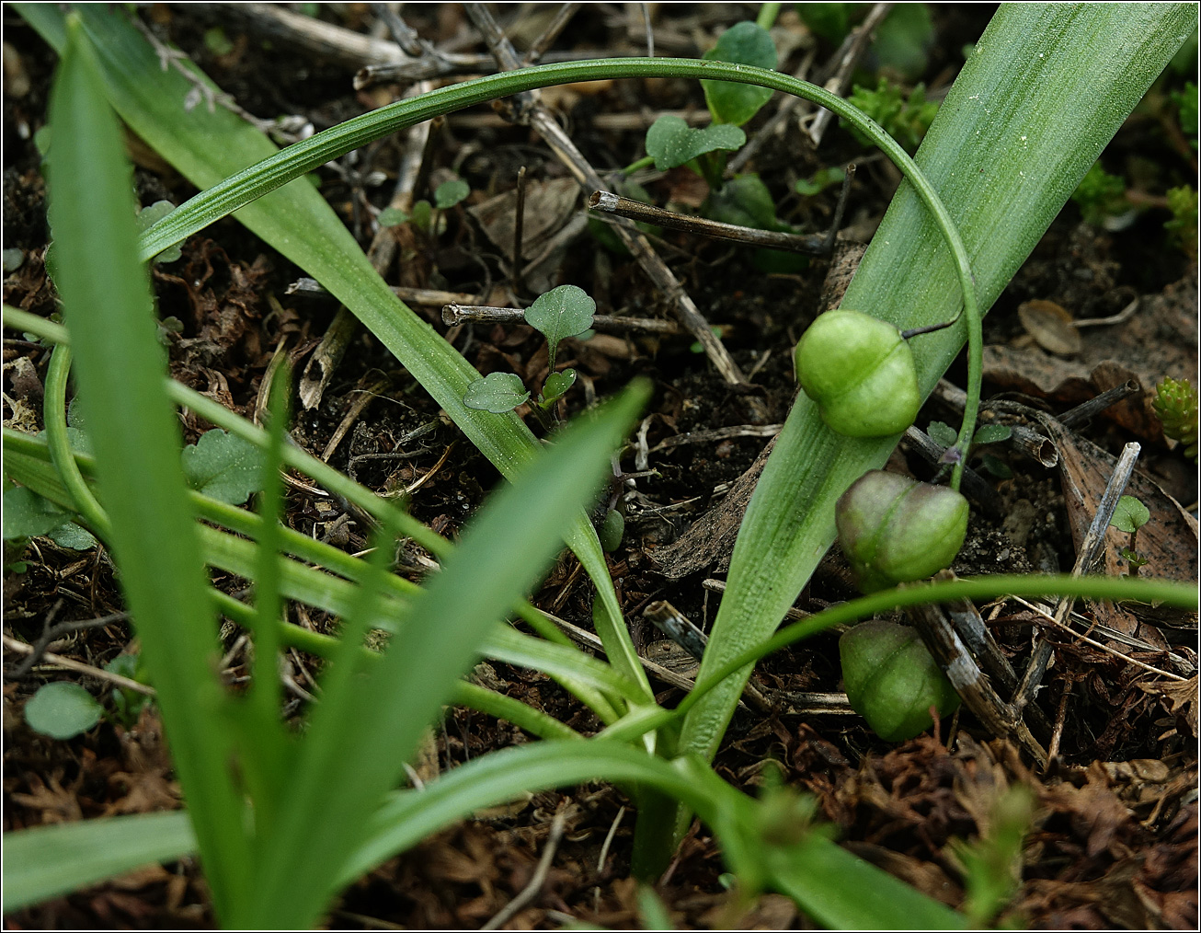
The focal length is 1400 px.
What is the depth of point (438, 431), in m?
0.148
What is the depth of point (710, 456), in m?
0.153
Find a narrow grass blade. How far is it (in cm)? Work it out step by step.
Position in the image: (140, 450)
Opposite edges: (74, 29), (223, 906)
Apparent span = √((223 - 74)² + (906 - 29)²) = 890 px
Actual span ≈ 6.0 cm
Depth = focal length × actual span / apparent span = 1400 × 6.0 / 890 = 9.4 cm
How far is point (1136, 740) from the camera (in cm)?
12.6
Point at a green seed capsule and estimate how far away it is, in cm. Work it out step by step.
Position in the image: (898, 528)
Opposite edges: (839, 534), (966, 524)
Apparent span = √((966 - 839)² + (534 - 524)²) = 127 px
Actual span ≈ 1.0 cm
Depth = focal length × actual span / apparent span = 1400 × 1.0 / 127 = 11.0 cm
